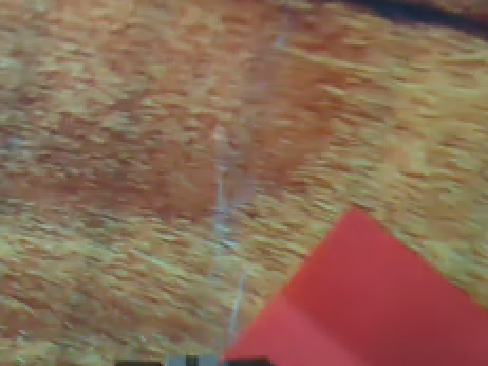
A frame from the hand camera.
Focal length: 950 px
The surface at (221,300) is 0.0 inches above the table.
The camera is 12.1 inches above the table.
